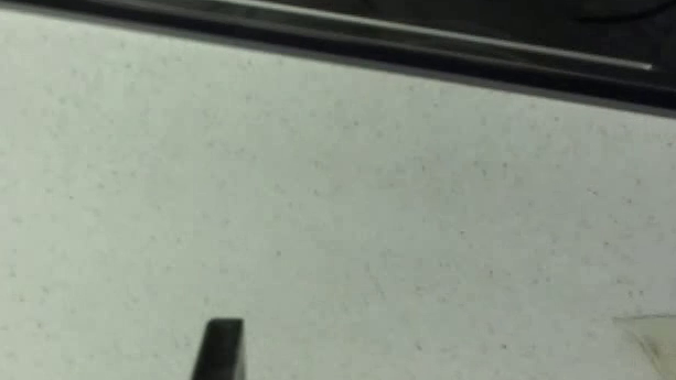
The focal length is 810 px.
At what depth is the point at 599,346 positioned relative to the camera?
0.472 m

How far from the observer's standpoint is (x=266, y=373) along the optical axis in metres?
0.491

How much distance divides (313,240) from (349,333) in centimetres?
6.3

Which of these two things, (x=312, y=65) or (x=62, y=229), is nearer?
(x=312, y=65)

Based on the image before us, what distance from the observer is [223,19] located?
458mm

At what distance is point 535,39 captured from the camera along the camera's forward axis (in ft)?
4.302

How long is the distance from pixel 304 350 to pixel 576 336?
0.159m

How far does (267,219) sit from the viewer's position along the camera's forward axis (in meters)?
0.458

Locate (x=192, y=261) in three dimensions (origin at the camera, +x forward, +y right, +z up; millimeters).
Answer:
(468, -85, -42)

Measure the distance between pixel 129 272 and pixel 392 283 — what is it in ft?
0.509

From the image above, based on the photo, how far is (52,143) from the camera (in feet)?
1.475

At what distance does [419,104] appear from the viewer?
433mm

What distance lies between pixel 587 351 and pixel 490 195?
0.373ft

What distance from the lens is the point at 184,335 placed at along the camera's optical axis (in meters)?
0.484

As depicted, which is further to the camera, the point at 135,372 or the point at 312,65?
the point at 135,372

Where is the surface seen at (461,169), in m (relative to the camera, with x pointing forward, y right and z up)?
(0.443, 0.067, 0.011)

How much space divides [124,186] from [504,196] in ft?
0.698

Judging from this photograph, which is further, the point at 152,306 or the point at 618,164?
the point at 152,306

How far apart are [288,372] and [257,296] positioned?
5.4 centimetres

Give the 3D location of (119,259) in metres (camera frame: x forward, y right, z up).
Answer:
(0.470, -0.129, -0.041)

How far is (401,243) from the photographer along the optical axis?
0.458m
